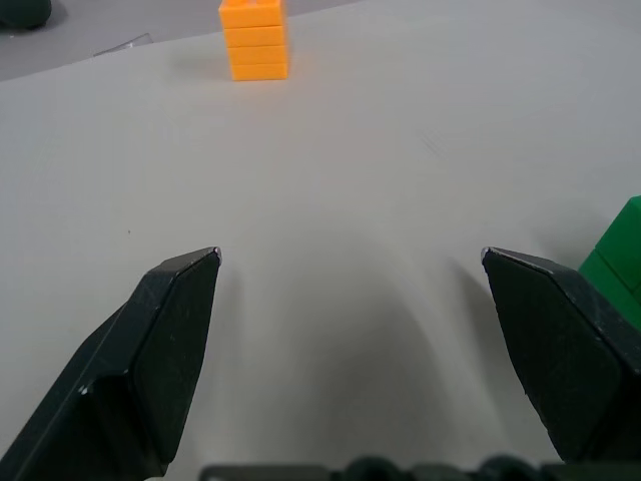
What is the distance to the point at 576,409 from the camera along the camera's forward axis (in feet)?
0.219

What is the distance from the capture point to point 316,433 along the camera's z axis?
9.9cm

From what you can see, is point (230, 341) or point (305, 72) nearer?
point (230, 341)

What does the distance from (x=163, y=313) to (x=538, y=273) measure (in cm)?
7.1

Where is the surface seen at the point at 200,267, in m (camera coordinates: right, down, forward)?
(-0.027, 0.005, 0.089)

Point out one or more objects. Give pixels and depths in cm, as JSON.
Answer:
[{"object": "green cube", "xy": [617, 261], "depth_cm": 10.7}, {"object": "orange-yellow cube", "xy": [254, 40], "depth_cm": 20.4}]

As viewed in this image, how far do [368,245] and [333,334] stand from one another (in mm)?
36

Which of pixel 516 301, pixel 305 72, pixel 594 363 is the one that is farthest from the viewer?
pixel 305 72

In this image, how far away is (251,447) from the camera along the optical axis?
97 mm

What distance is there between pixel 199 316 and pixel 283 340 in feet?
0.115

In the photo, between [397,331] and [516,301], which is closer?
[516,301]

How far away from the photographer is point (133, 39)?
28.5cm

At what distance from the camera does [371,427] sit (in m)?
0.099

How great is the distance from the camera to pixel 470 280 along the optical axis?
12.7cm

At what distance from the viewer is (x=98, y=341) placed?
0.206 feet

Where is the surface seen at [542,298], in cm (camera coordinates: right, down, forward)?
(4.3, 1.1, 7.6)

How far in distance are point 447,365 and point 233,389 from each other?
59 millimetres

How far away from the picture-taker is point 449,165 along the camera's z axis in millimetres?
165
